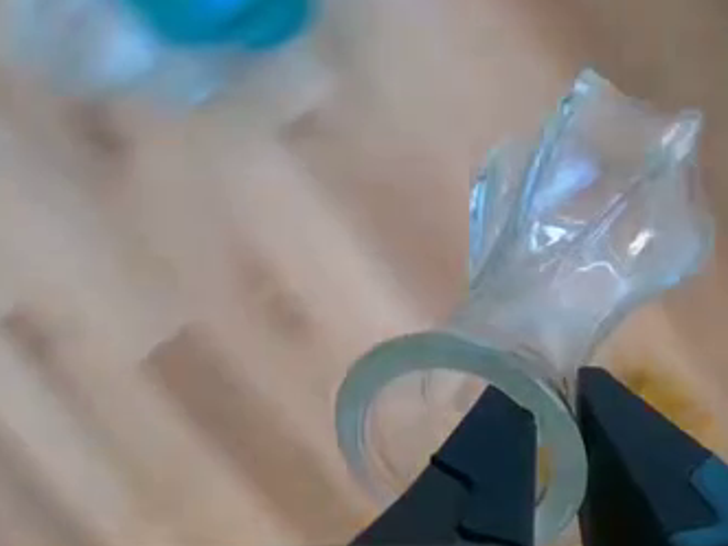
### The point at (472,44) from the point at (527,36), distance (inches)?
1.0 in

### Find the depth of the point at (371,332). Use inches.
14.4 in

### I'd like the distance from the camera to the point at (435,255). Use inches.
13.9 in

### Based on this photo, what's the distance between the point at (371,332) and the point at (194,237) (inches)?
4.0 in

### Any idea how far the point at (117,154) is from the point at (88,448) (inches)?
6.2 in

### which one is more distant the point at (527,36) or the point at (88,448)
The point at (88,448)

